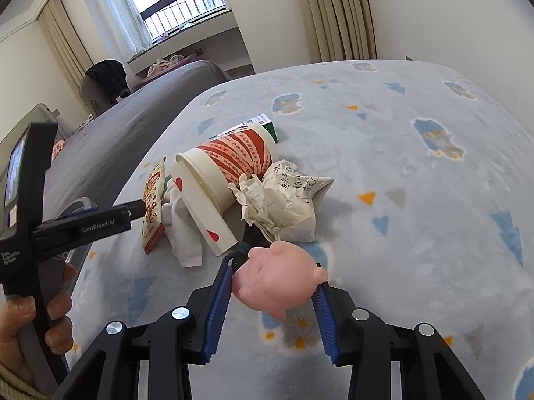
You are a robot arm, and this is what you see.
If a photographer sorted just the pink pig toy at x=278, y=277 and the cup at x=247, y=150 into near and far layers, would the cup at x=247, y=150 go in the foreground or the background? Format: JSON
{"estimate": "the background"}
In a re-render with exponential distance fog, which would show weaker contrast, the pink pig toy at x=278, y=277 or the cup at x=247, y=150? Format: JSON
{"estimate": "the cup"}
